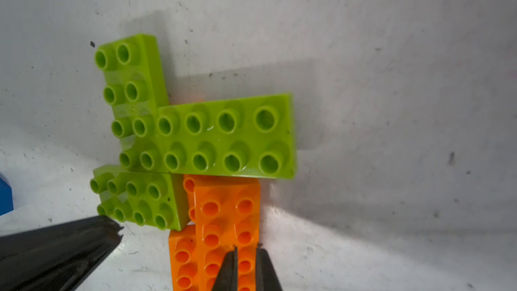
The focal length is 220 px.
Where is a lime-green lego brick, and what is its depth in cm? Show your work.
Pixel: (143, 198)
Opposite edges: (136, 223), (143, 172)
Apparent span = sqrt((143 - 136)^2 + (223 - 172)^2) = 51 px
Real span ≈ 3.0 cm
Depth = focal length * real span / apparent span = 220 * 3.0 / 51 = 12.9 cm
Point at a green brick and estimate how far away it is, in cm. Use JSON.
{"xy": [128, 59], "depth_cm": 10.2}
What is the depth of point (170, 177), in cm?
11.1
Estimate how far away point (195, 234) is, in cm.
12.0
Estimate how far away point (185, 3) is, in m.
0.109
